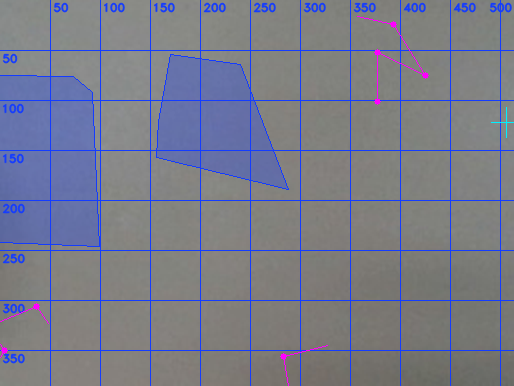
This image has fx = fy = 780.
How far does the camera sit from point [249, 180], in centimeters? Close to 61.3 cm.
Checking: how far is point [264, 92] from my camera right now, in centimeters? The camera is 61.2 cm from point [264, 92].
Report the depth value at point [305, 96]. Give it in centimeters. Somewhere near 61.3 cm.
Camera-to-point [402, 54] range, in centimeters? Approximately 61.6 cm.
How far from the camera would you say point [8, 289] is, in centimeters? That's 60.7 cm.
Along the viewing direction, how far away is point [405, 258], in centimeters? About 61.9 cm from the camera.
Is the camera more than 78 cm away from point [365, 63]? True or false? False
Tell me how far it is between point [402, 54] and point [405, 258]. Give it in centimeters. About 15.7 cm.
